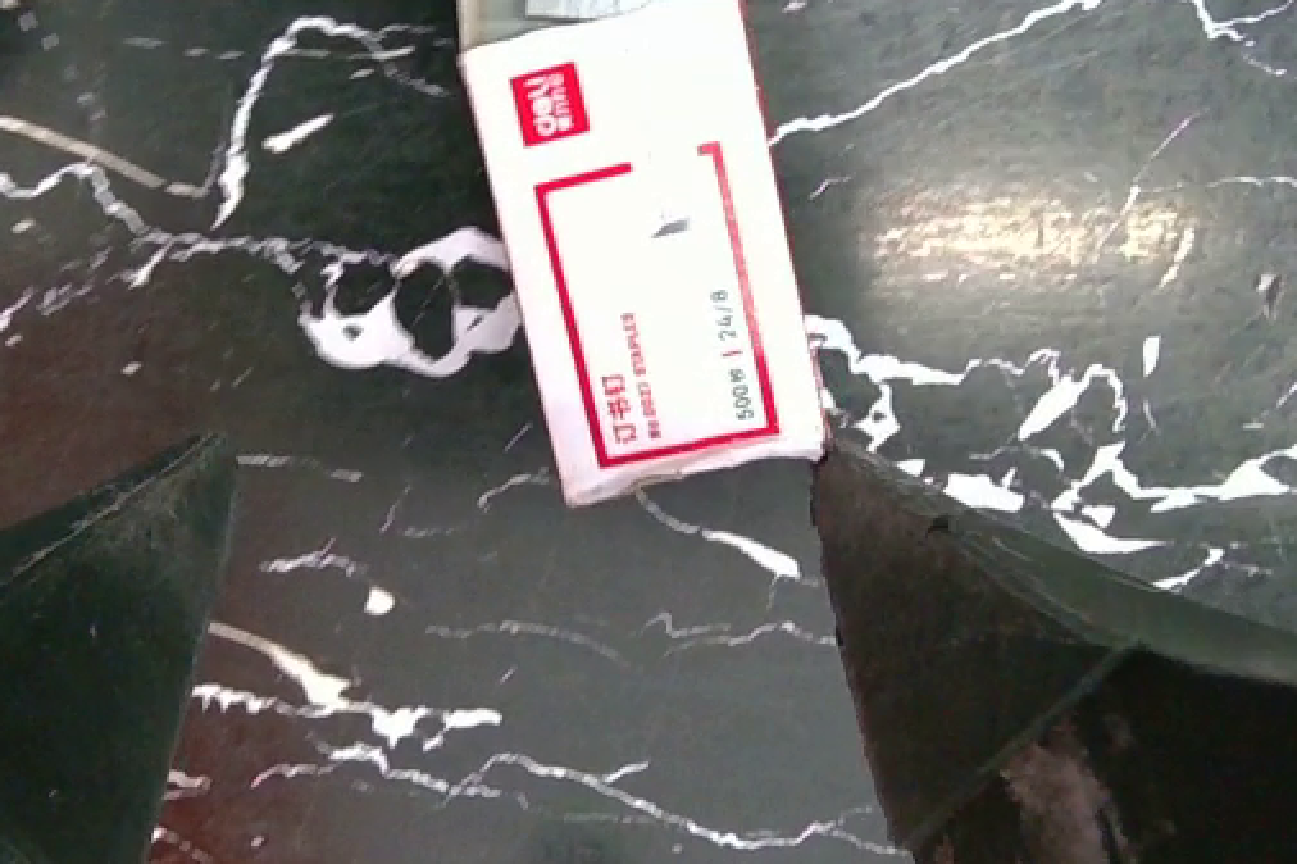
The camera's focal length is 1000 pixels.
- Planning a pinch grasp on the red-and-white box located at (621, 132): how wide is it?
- approximately 3.9 cm
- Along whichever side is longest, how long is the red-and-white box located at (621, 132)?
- approximately 6.6 cm
